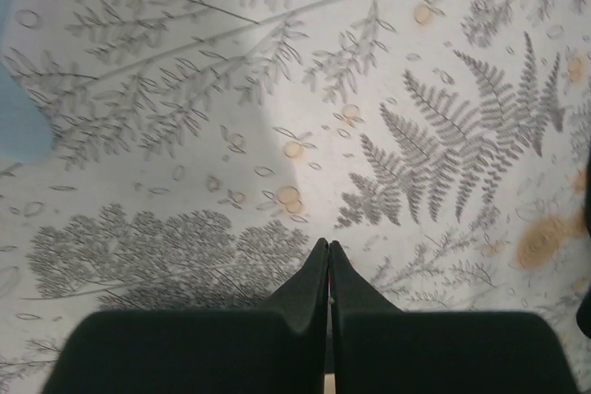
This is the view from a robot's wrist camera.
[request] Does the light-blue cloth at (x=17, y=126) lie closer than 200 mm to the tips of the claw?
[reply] Yes
